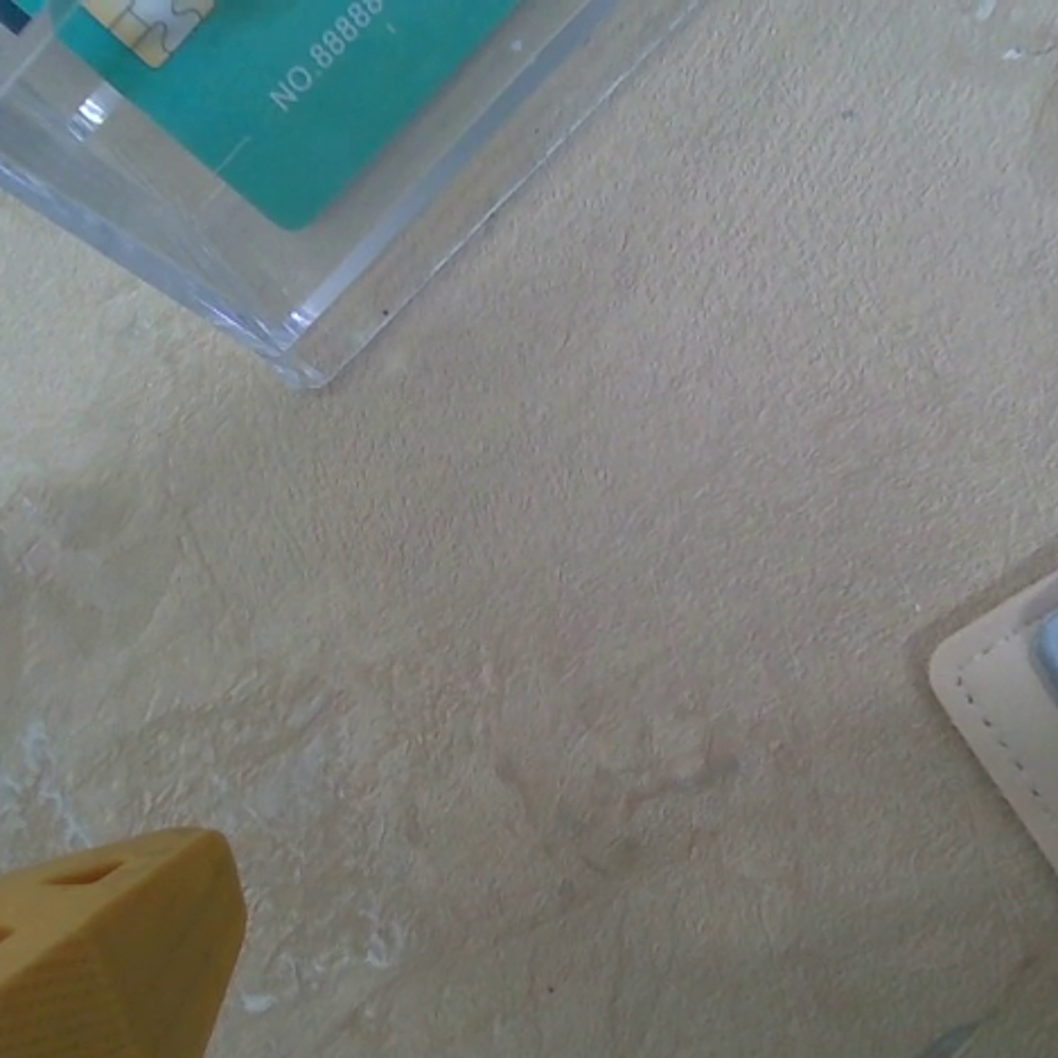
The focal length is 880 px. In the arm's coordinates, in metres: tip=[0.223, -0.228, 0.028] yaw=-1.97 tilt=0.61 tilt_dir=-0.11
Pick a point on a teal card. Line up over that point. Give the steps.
Teal card: pixel (285, 91)
Where the gripper would land: (688, 830)
Gap right in the image: about -0.047 m
Gap up in the image: about 0.090 m
Image right, in the arm's axes = (cos(yaw), sin(yaw)) = (cos(-1.97), sin(-1.97)) = (-0.389, -0.921)
Image up, in the arm's axes = (-sin(yaw), cos(yaw)) = (0.921, -0.389)
Move = gap right * image right + gap up * image up = -0.047 * (-0.389, -0.921) + 0.090 * (0.921, -0.389) = (0.101, 0.008) m
Target = tip + move = (0.223, -0.228) + (0.101, 0.008) = (0.324, -0.220) m
Distance to move = sqrt(0.101^2 + 0.008^2) = 0.101 m
Lined up before the move (within 0.02 m)? 0.101 >= 0.02, so no
